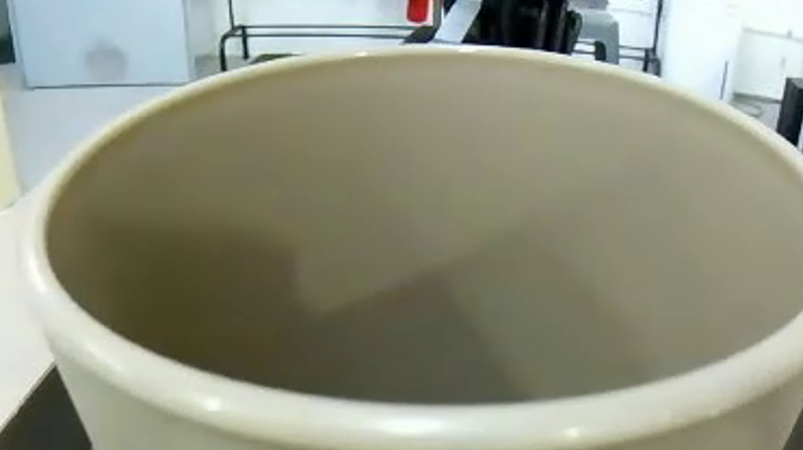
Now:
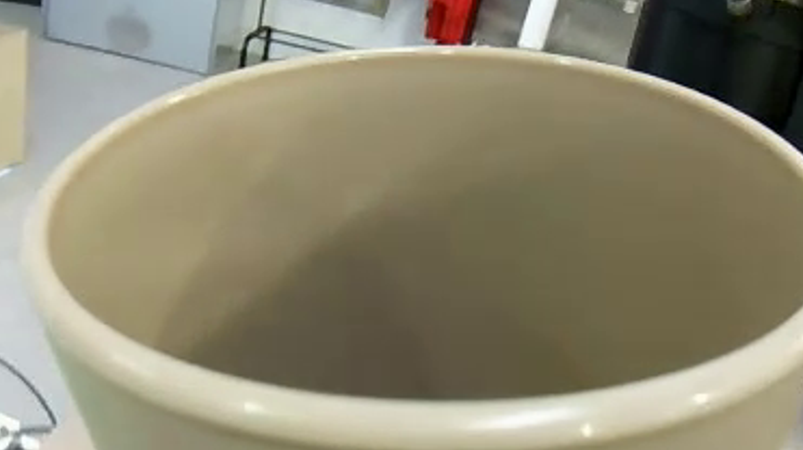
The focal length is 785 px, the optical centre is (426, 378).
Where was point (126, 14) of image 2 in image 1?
[99, 45]
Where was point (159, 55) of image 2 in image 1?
[139, 77]
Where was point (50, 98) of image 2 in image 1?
[39, 138]
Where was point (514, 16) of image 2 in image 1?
out of view
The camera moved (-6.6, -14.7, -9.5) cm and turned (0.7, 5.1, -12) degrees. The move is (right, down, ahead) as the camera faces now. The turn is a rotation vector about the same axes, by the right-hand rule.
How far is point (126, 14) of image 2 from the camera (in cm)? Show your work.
Match in image 1: (99, 45)
Lens distortion: too large to triangulate
Depth ≈ 339.8 cm
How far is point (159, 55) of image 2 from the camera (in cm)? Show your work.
Match in image 1: (139, 77)
Lens distortion: too large to triangulate
Depth ≈ 351.2 cm
